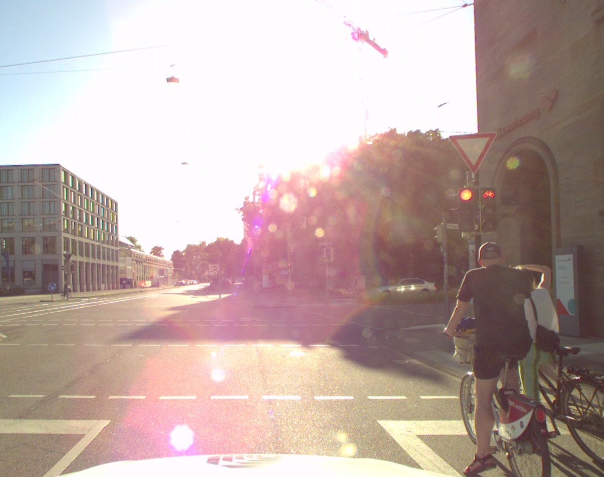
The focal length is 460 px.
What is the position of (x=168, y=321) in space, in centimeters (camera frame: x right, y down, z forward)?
(-518, 312, 1689)

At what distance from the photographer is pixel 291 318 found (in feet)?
60.3

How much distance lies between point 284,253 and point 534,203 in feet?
106

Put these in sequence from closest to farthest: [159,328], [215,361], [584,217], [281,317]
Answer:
[215,361] → [584,217] → [159,328] → [281,317]

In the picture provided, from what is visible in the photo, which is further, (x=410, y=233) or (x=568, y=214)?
(x=410, y=233)

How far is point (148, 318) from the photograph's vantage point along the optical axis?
18.2 meters

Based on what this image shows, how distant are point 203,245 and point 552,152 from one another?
69.8 metres

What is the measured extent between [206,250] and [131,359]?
67.4 metres

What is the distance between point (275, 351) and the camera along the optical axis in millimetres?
10197

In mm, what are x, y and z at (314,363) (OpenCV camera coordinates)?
(169, 2364, 8814)

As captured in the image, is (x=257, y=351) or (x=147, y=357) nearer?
(x=147, y=357)

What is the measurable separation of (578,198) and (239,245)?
6965 cm

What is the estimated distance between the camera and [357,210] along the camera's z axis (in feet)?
145

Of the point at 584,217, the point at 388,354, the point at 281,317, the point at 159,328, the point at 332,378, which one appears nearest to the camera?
the point at 332,378

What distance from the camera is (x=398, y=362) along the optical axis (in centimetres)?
910

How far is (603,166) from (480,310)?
8.37 m

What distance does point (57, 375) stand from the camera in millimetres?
7025

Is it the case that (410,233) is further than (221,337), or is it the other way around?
(410,233)

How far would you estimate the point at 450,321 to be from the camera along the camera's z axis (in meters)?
4.36

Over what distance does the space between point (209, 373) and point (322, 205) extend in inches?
1586

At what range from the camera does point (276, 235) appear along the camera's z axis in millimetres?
46021

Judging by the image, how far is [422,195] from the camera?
45.2 meters

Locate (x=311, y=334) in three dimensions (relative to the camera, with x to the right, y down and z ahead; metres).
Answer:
(0.17, 2.78, 13.45)
